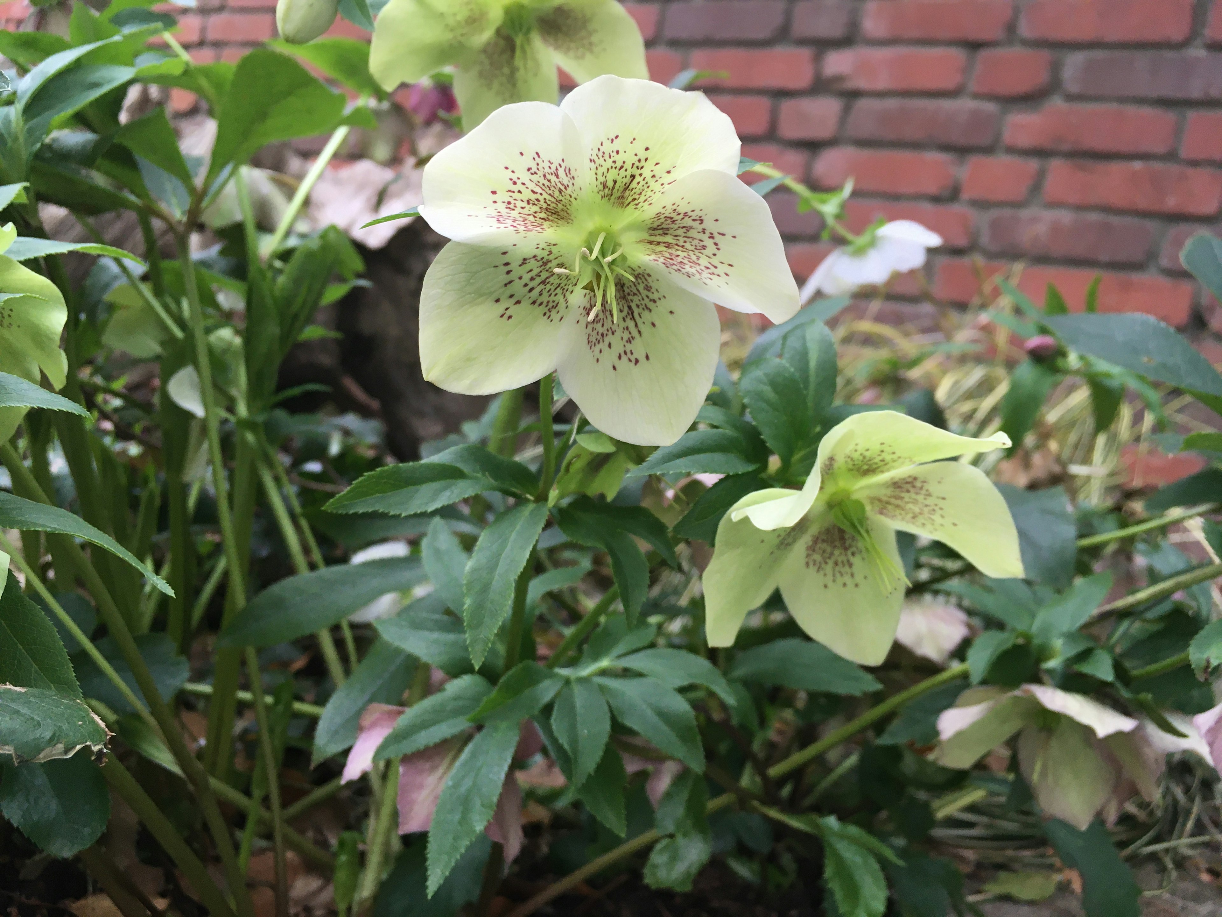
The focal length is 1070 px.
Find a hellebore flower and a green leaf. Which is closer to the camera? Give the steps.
Hellebore flower: pixel (596, 256), depth ≈ 19.4 cm
Green leaf: pixel (318, 599), depth ≈ 26.5 cm
Compare the depths: 19.4 < 26.5
Answer: hellebore flower
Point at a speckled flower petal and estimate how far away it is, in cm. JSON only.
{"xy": [890, 445], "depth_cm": 21.1}
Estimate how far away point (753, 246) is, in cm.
18.7
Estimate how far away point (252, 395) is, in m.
0.290
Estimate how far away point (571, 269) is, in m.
0.204
